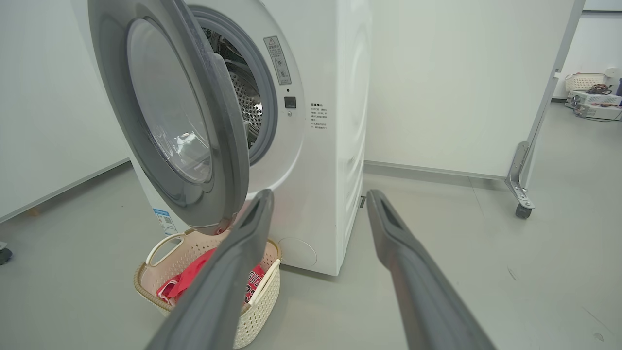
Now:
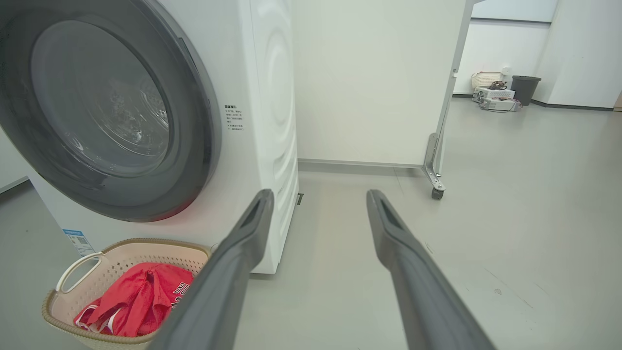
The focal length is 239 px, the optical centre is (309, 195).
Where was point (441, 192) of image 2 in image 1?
[528, 210]
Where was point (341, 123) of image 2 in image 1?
[414, 125]
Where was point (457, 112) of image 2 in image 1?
[549, 119]
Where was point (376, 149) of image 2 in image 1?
[452, 156]
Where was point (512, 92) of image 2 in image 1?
[618, 98]
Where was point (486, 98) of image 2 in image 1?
[583, 104]
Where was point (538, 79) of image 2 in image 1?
out of view
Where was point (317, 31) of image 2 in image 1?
[396, 28]
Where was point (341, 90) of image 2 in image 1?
[418, 90]
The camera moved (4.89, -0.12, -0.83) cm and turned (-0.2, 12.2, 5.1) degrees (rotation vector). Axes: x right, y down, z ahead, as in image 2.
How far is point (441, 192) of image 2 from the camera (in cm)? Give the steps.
Match in image 1: (528, 210)
Lens distortion: too large to triangulate
Estimated depth ≈ 97.4 cm
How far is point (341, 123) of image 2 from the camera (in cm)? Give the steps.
Match in image 1: (414, 125)
Lens distortion: small
Corrected for the turn = (414, 125) rotated by (0.2, -12.2, -5.1) degrees = (352, 122)
Parallax in x = 352 - 341 = 11 px
Pixels from centre = 352 - 309 = 43 px
Depth = (focal length × move right - pixels from centre × move ahead) / parallax = (239 × 4.89 - 43 × (-0.83)) / 11 = (1168.71 - (-35.69)) / 11 = 1204.4 / 11 = 109.5 cm
